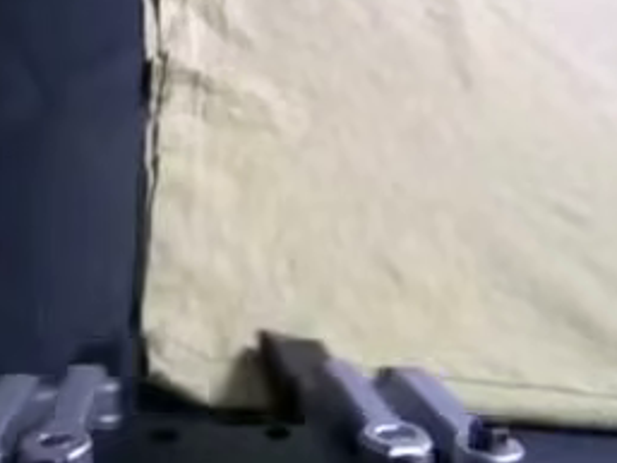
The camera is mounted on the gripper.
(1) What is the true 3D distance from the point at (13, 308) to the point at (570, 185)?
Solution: They're about 24.5 cm apart.
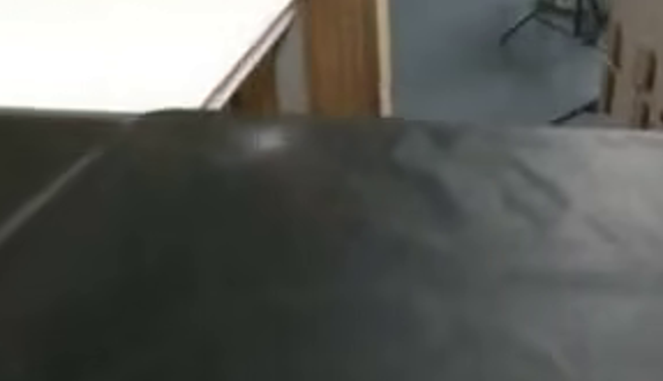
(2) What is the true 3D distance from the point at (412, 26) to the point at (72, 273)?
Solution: They're about 325.6 cm apart.
